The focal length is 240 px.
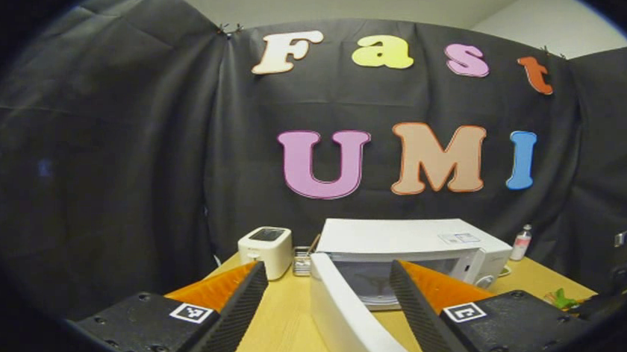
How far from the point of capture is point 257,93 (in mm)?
782

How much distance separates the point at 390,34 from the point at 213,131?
76.6 cm

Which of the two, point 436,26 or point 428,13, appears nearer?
point 436,26

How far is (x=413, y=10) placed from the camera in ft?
3.276

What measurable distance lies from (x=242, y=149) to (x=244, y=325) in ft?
2.562

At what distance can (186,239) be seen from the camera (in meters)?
0.779

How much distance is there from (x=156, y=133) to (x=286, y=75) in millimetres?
490

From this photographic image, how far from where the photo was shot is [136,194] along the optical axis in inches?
23.05

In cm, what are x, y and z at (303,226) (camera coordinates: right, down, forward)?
(-3.7, 20.0, 81.6)

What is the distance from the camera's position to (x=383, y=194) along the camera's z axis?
2.495 ft

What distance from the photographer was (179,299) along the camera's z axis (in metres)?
0.081

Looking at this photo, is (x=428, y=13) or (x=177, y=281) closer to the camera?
(x=177, y=281)

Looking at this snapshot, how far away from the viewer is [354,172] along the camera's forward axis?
76.5cm

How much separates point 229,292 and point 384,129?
0.731 m

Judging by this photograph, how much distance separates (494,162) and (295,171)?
2.357ft

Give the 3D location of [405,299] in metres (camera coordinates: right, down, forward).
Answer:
(0.047, 0.073, 0.102)

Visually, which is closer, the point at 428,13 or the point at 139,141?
the point at 139,141

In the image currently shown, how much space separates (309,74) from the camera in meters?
0.747

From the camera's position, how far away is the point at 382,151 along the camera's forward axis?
0.743 meters

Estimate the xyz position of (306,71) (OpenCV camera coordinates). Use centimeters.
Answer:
(-2.9, -40.5, 74.8)

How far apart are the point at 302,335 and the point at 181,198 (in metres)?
0.646
